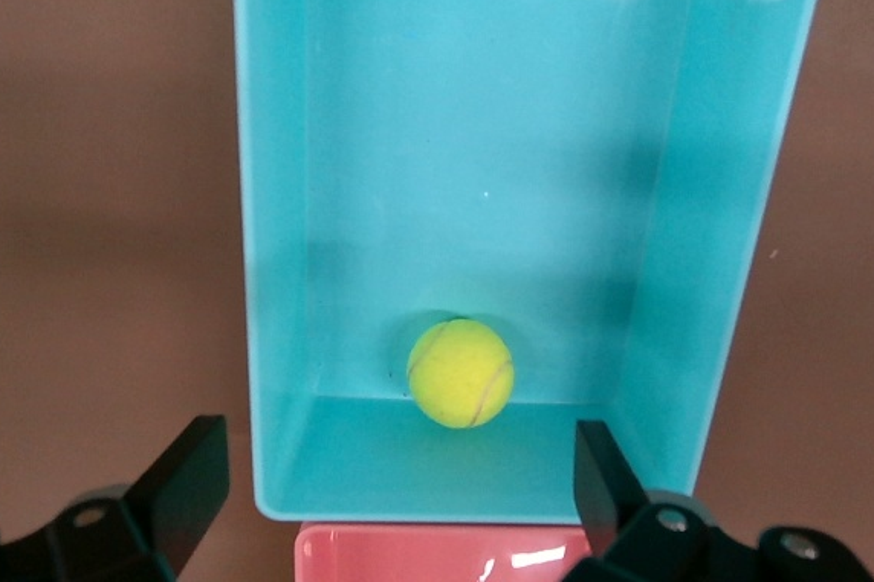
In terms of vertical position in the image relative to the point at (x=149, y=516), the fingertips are further up.
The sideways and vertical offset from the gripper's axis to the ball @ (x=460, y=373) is 2.1 centimetres right and 5.1 centimetres down.
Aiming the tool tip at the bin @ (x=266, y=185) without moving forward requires 7.4 centimetres left and 6.1 centimetres up.
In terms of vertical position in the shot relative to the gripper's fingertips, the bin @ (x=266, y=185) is further up.
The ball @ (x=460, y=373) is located 18.2 centimetres from the end effector's fingertips.
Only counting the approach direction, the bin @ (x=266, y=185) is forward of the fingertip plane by 12.9 centimetres.
